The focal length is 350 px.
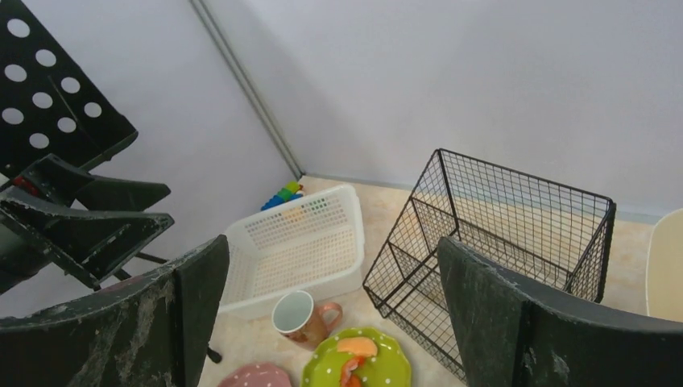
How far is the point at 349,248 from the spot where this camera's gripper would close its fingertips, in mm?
663

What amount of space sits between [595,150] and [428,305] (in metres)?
0.396

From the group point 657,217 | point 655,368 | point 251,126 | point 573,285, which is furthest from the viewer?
point 251,126

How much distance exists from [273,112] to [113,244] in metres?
0.770

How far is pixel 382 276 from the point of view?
718 millimetres

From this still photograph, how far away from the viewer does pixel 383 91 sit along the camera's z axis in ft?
2.464

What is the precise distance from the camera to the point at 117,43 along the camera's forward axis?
0.731 m

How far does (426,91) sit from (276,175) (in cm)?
57.6

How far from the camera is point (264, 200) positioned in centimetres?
108.5

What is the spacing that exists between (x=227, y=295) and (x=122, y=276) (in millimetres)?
208

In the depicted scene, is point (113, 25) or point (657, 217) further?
point (113, 25)

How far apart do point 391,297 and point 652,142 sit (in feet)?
1.593

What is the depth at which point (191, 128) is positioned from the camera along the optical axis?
877 mm

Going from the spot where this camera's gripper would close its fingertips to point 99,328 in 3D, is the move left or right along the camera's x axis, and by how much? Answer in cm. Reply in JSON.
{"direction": "left", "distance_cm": 4.4}

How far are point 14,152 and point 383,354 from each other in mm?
651

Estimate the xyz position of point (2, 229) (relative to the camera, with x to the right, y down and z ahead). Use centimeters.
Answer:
(-28.0, 2.8, 28.4)

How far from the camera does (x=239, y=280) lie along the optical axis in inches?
32.20

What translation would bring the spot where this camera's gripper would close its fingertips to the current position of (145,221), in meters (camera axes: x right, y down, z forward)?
(-0.175, 0.003, 0.166)

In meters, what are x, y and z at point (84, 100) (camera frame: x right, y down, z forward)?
(-0.405, -0.150, 0.541)

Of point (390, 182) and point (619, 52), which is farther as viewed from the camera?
point (390, 182)

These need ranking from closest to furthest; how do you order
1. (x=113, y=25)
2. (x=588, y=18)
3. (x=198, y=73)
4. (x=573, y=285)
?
(x=573, y=285)
(x=588, y=18)
(x=113, y=25)
(x=198, y=73)

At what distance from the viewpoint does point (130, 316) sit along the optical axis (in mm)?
78

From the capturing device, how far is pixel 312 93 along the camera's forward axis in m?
0.875

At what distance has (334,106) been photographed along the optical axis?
86.4 cm

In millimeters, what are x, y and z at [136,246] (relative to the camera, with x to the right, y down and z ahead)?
(-187, 46, 315)

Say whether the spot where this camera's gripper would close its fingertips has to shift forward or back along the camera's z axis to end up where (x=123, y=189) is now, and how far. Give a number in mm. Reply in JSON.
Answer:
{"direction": "forward", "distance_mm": 236}

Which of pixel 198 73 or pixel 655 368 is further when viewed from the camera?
pixel 198 73
